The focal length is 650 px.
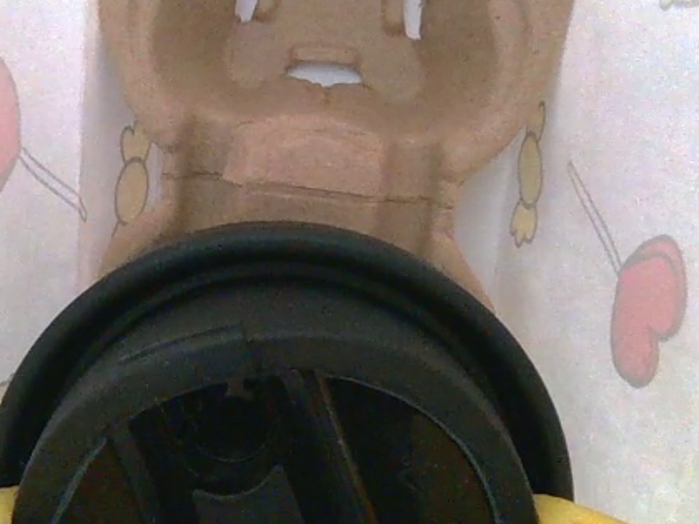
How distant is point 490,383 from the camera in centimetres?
10.4

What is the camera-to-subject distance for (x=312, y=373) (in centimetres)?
7.8

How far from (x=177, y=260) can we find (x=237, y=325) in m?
0.02

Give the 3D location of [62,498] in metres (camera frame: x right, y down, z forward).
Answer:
(-0.035, 0.029, 0.075)

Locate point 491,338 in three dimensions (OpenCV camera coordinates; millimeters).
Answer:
(22, 12, 102)

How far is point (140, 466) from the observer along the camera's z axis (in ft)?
0.25

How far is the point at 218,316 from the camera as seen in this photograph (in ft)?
0.27

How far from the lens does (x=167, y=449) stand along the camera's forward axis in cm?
7.8

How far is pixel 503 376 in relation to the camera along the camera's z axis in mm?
104

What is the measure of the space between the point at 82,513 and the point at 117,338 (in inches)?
0.99

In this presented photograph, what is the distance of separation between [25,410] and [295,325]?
0.04 m

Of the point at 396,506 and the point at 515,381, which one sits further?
the point at 515,381

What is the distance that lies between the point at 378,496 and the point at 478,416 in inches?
0.64

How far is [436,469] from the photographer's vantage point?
83 millimetres

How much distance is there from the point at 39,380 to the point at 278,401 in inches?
1.55

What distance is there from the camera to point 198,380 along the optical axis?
0.248ft

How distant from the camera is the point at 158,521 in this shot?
0.08 m

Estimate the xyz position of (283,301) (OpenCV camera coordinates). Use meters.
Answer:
(-0.009, 0.006, 0.089)

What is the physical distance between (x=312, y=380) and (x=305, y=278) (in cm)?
2.2

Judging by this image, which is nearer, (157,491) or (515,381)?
(157,491)
